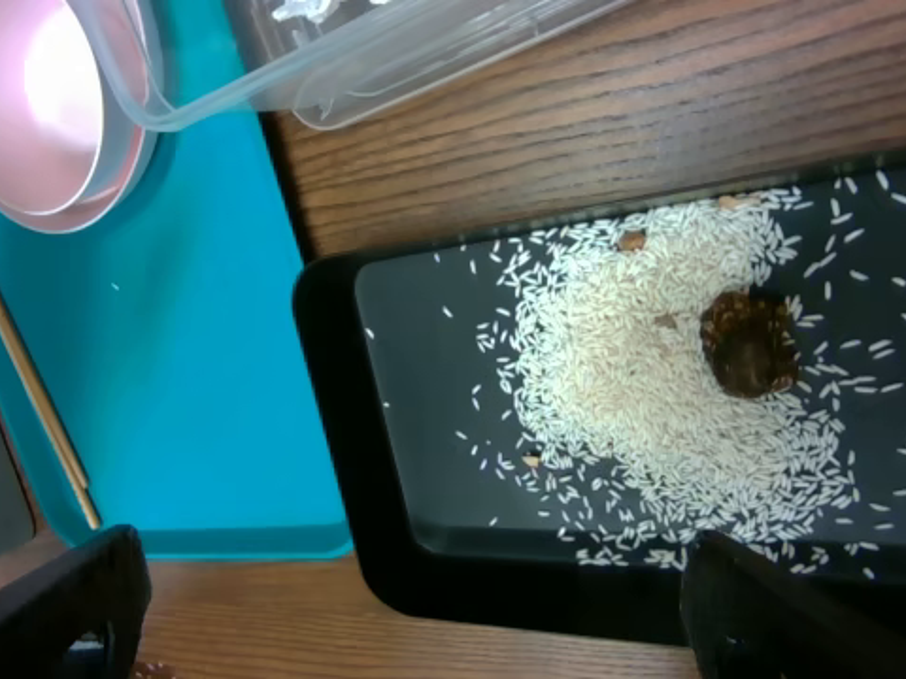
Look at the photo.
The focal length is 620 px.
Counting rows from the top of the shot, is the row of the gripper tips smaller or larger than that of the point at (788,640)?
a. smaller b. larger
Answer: a.
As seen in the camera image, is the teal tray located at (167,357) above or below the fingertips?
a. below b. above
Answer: b.
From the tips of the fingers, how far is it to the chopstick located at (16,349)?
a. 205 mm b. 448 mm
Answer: b.
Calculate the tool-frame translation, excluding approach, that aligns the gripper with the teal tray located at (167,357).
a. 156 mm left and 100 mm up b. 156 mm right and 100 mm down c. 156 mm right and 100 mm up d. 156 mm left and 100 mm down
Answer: d.
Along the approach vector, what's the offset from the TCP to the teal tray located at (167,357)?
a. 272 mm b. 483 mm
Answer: a.
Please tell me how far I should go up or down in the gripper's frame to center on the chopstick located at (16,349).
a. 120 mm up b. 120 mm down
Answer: b.
